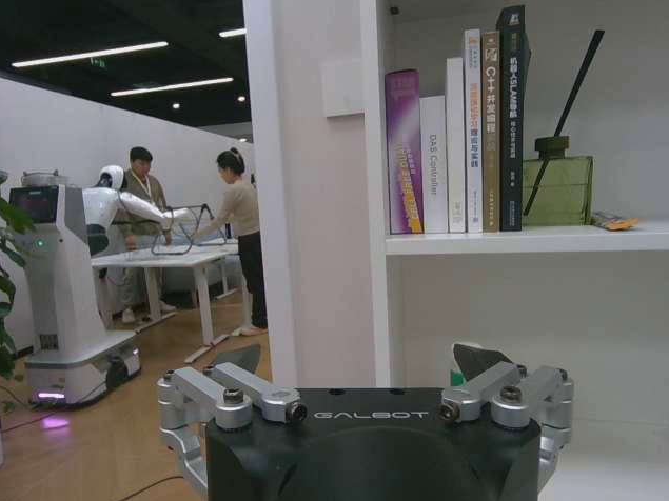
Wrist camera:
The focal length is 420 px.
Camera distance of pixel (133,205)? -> about 2697 mm
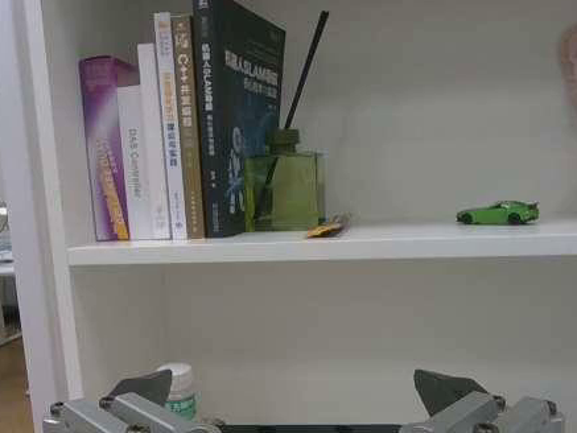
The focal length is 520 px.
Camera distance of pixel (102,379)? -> about 590 mm
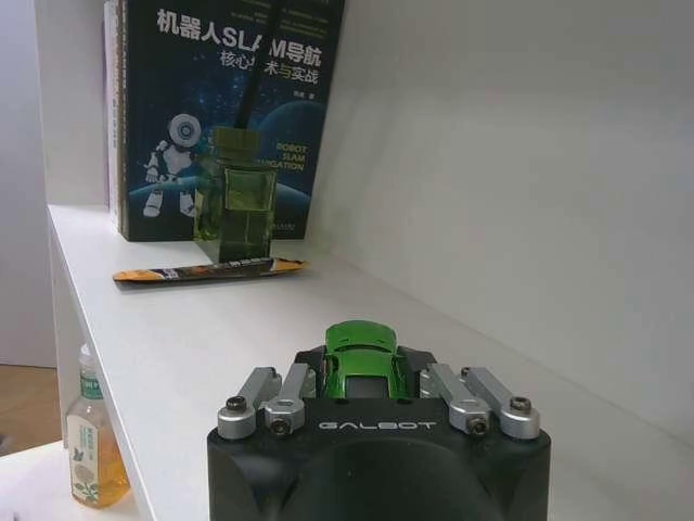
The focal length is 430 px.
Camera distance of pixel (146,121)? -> about 373 mm
